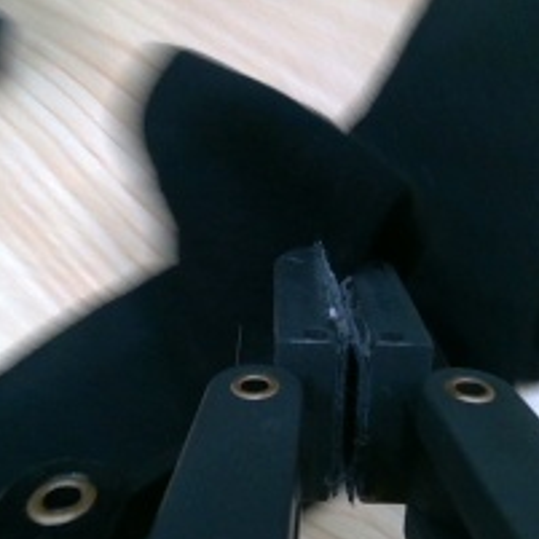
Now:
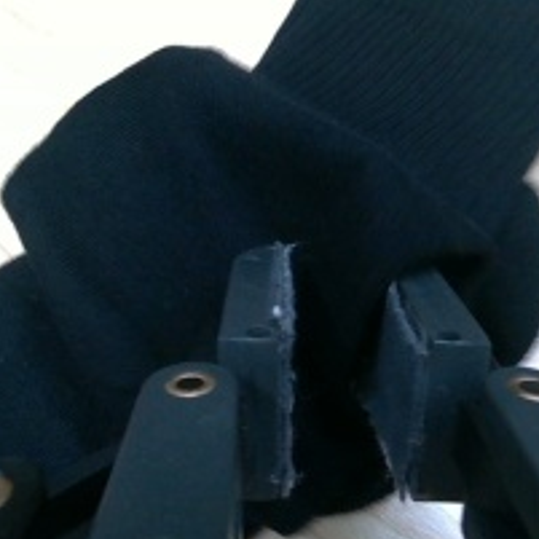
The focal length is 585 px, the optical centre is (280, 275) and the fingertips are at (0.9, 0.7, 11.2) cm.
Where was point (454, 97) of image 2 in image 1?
[529, 130]
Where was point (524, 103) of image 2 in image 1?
out of view
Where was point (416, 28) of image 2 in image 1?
[498, 69]
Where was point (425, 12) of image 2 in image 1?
[506, 55]
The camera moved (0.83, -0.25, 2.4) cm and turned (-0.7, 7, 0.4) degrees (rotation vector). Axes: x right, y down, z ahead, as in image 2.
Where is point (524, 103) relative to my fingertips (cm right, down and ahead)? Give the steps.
Match in image 1: out of view, so can't triangulate
Depth ≈ 14.4 cm
Right of the camera = (x - centre x) × depth / focal length = (524 - 280) × 14.4 / 585 = 6.0 cm
Down from the camera = (y - centre y) × depth / focal length = (103 - 275) × 14.4 / 585 = -4.2 cm
From the fingertips = (right, down, depth) - fingertips = (6.0, -4.2, 14.4) - (0.9, 0.7, 11.2) = (5.1, -4.9, 3.2) cm
Would the fingertips close on that exact spot? no
